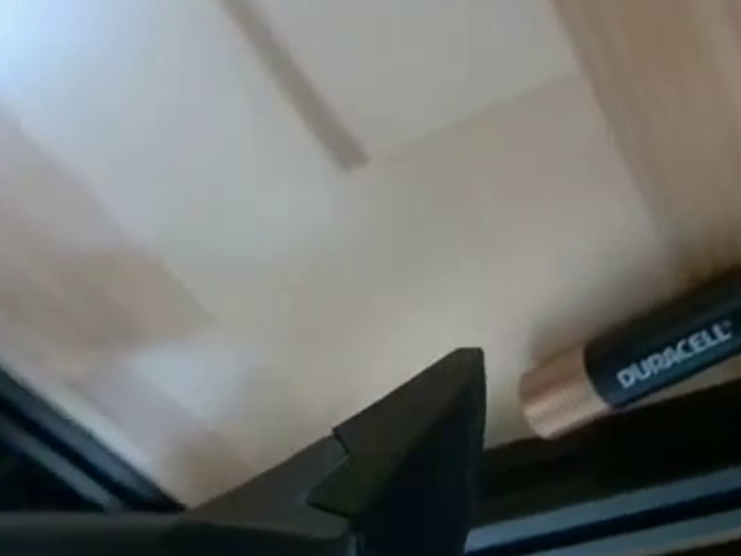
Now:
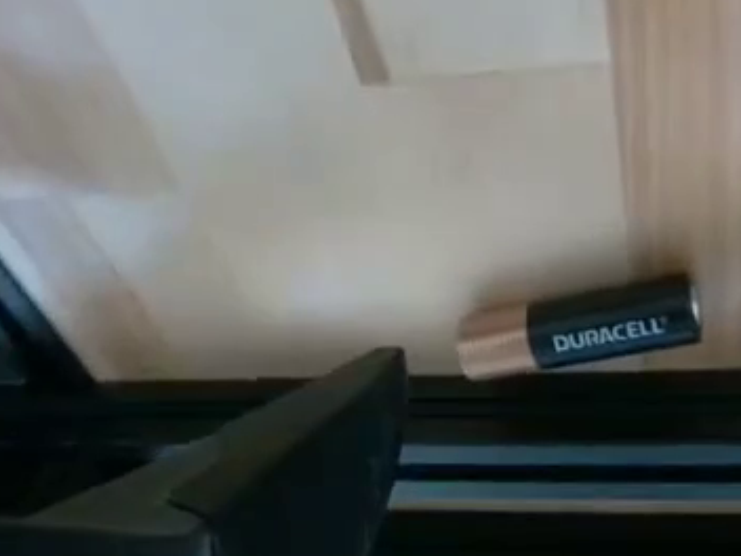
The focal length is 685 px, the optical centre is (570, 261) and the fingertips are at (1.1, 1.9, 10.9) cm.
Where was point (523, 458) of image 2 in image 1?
[605, 512]
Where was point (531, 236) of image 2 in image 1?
[561, 265]
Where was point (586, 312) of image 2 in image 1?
[643, 339]
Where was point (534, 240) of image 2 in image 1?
[565, 269]
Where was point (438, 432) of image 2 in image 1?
[518, 505]
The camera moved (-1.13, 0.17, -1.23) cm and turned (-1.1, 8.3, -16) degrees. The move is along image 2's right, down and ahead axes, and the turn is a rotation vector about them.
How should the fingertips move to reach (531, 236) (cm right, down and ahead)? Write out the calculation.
Same point in image 1: (561, 265)
Lens distortion: small
Corrected for the turn = (561, 265) rotated by (1.1, -8.3, 16) degrees = (463, 235)
Parallax in x = 463 − 531 = -68 px
Pixels from centre = 463 − 570 = -107 px
Depth = (focal length × move right − pixels from centre × move ahead) ÷ parallax = (685 × (-1.13) − (-107) × (-1.23)) ÷ (-68) = (-774.05 − 131.61) ÷ (-68) = -905.66 ÷ (-68) = 13.3 cm
Right of the camera = (x − centre x) × depth ÷ focal length = (531 − 570) × 13.3 ÷ 685 = -0.8 cm
Down from the camera = (y − centre y) × depth ÷ focal length = (236 − 261) × 13.3 ÷ 685 = -0.5 cm
Offset = (right, down, depth) − fingertips = (-0.8, -0.5, 13.3) − (1.1, 1.9, 10.9) = (-1.9, -2.4, 2.4) cm
Would the fingertips close on that exact spot? no
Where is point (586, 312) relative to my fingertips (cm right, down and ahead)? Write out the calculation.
Same point in image 1: (643, 339)
Lens distortion: small
Corrected for the turn = (643, 339) rotated by (1.1, -8.3, 16) degrees = (522, 329)
Parallax in x = 522 − 586 = -64 px
Pixels from centre = 522 − 570 = -48 px
Depth = (focal length × move right − pixels from centre × move ahead) ÷ parallax = (685 × (-1.13) − (-48) × (-1.23)) ÷ (-64) = (-774.05 − 59.04) ÷ (-64) = -833.09 ÷ (-64) = 13.0 cm
Right of the camera = (x − centre x) × depth ÷ focal length = (586 − 570) × 13.0 ÷ 685 = 0.3 cm
Down from the camera = (y − centre y) × depth ÷ focal length = (312 − 261) × 13.0 ÷ 685 = 1.0 cm
Offset = (right, down, depth) − fingertips = (0.3, 1.0, 13.0) − (1.1, 1.9, 10.9) = (-0.8, -0.9, 2.1) cm
Would the fingertips close on that exact spot? no
